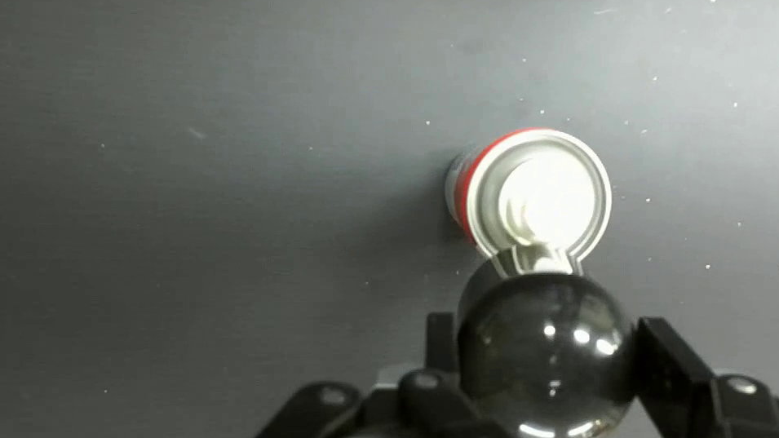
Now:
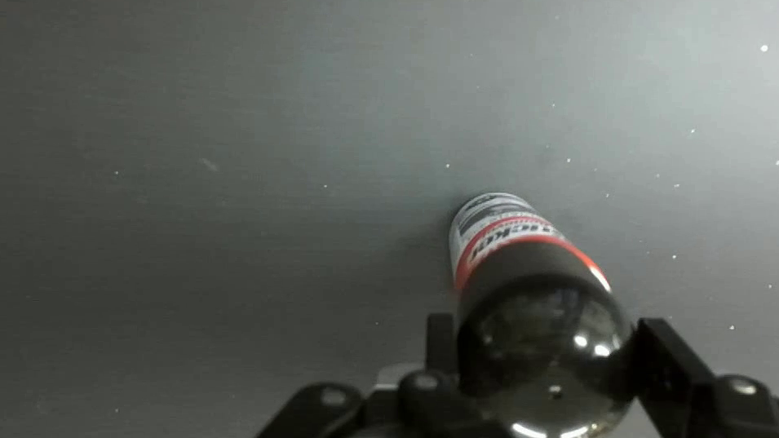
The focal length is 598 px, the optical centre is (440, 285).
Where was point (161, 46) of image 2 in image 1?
[145, 19]
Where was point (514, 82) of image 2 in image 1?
[486, 39]
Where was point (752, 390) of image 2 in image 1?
on the gripper
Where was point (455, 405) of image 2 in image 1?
on the gripper
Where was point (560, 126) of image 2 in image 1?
[532, 79]
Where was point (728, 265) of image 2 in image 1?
[699, 205]
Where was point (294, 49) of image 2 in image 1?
[275, 16]
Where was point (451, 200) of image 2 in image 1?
[433, 156]
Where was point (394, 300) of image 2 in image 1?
[383, 259]
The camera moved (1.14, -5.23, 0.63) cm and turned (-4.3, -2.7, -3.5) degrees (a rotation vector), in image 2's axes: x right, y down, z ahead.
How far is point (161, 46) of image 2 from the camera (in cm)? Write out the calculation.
Match in image 1: (145, 19)
Lens distortion: small
Corrected for the turn = (145, 19) rotated by (4.3, 2.7, 3.5) degrees = (187, -47)
Shift in y = -47 − 46 = -93 px
Pixels from centre = -47 − 285 = -332 px
Depth = (focal length × move down − pixels from centre × move ahead) ÷ shift = (598 × (-5.23) − (-332) × 0.63) ÷ (-93) = (-3127.54 − (-209.16)) ÷ (-93) = -2918.38 ÷ (-93) = 31.4 cm
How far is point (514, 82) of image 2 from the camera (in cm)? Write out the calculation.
Match in image 1: (486, 39)
Lens distortion: small
Corrected for the turn = (486, 39) rotated by (4.3, 2.7, 3.5) degrees = (534, -12)
Shift in y = -12 − 82 = -94 px
Pixels from centre = -12 − 285 = -297 px
Depth = (focal length × move down − pixels from centre × move ahead) ÷ shift = (598 × (-5.23) − (-297) × 0.63) ÷ (-94) = (-3127.54 − (-187.11)) ÷ (-94) = -2940.43 ÷ (-94) = 31.3 cm
